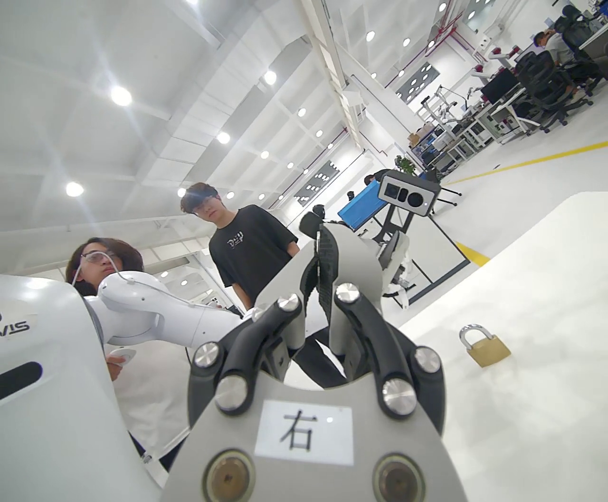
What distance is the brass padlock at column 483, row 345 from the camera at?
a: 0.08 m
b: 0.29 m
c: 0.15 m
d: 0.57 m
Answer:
b: 0.29 m
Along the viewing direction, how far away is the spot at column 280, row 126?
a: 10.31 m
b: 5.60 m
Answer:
b: 5.60 m
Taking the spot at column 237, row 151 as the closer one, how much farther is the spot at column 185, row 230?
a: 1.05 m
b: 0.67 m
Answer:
a: 1.05 m
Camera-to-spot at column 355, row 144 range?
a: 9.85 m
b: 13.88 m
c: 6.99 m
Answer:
c: 6.99 m
